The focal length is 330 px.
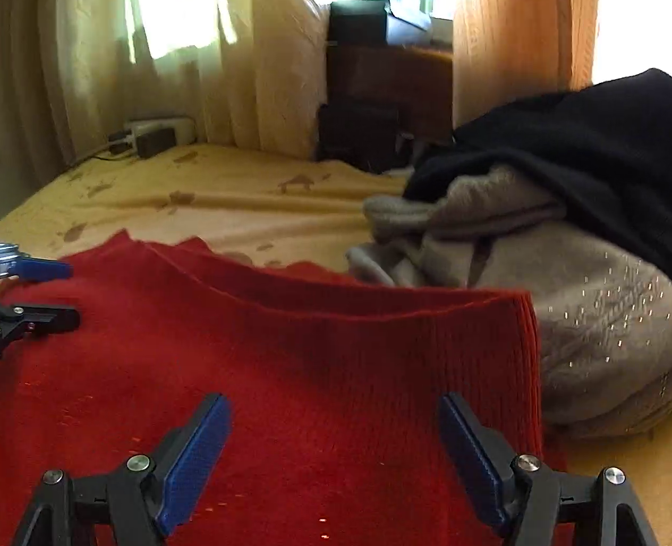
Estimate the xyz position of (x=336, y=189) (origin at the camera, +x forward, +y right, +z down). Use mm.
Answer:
(372, 1, -96)

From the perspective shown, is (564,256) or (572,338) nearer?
(572,338)

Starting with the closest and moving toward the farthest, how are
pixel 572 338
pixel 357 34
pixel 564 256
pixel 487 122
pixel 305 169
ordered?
pixel 572 338 → pixel 564 256 → pixel 487 122 → pixel 357 34 → pixel 305 169

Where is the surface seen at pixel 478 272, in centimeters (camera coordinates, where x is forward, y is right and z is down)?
(17.4, 8.0, -0.1)

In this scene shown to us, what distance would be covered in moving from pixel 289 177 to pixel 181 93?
0.807 ft

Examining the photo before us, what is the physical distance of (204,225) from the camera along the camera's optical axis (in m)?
0.325

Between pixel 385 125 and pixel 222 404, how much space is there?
0.359 m

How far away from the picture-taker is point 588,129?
18.9cm

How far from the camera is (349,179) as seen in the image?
394 mm

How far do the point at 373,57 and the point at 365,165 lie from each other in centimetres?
14.1

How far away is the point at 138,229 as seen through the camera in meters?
0.327

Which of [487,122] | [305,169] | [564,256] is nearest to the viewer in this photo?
[564,256]

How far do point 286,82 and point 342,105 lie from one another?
2.94 inches

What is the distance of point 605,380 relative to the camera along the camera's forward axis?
0.122m

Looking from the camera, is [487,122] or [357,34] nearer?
[487,122]

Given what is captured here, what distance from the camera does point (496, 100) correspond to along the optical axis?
0.275 m

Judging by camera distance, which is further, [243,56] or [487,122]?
[243,56]

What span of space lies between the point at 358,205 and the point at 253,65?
0.704 ft

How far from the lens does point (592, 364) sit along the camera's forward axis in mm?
121

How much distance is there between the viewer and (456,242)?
0.188 m

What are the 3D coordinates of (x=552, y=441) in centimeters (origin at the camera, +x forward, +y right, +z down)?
(14.7, 13.2, 9.7)

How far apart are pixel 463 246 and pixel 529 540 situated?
16.4 cm

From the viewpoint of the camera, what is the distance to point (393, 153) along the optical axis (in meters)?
0.383
